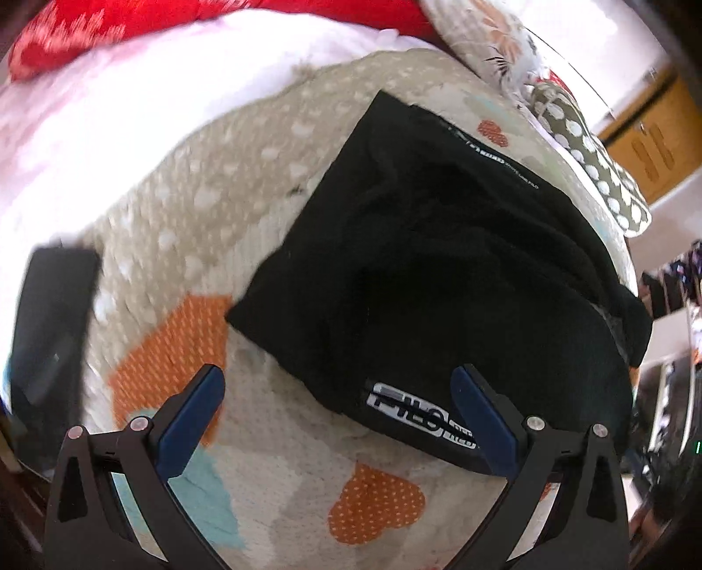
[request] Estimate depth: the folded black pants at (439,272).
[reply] Around 15.6 centimeters
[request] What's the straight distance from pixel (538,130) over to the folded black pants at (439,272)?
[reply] Around 49.8 centimeters
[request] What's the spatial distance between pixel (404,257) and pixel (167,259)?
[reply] Around 13.9 centimeters
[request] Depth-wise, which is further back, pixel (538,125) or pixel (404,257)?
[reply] Pixel (538,125)
